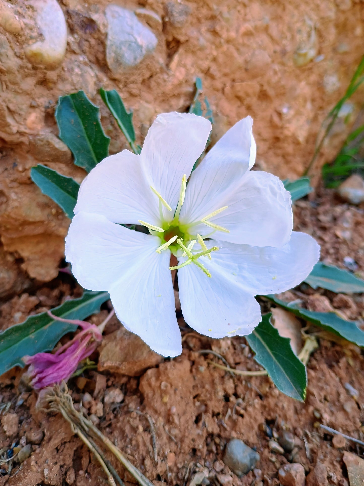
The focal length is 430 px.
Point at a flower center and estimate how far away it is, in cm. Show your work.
Location: (183, 232)
Opposite edges: (151, 186), (210, 276)
Apparent size = sqrt((210 - 151)^2 + (276 - 186)^2) = 108 px
Real size ≈ 3.7 cm
Depth = focal length * real size / apparent size = 430 * 3.7 / 108 = 14.7 cm
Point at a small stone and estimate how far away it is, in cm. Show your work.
Location: (126, 39)
Opposite edges: (121, 6), (130, 66)
Apparent size = sqrt((130 - 121)^2 + (66 - 6)^2) = 61 px
Real size ≈ 2.2 cm
Depth = focal length * real size / apparent size = 430 * 2.2 / 61 = 15.5 cm
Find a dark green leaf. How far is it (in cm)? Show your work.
Location: (278, 359)
Opposite edges: (257, 325), (304, 399)
Apparent size = sqrt((304 - 257)^2 + (399 - 325)^2) = 88 px
Real size ≈ 2.9 cm
Depth = focal length * real size / apparent size = 430 * 2.9 / 88 = 14.2 cm
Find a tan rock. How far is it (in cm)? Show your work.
Location: (126, 353)
Opposite edges: (99, 349), (162, 360)
Apparent size = sqrt((162 - 99)^2 + (360 - 349)^2) = 64 px
Real size ≈ 2.2 cm
Depth = focal length * real size / apparent size = 430 * 2.2 / 64 = 14.8 cm
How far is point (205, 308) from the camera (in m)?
0.136
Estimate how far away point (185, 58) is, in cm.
17.3
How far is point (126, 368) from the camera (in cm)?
14.4
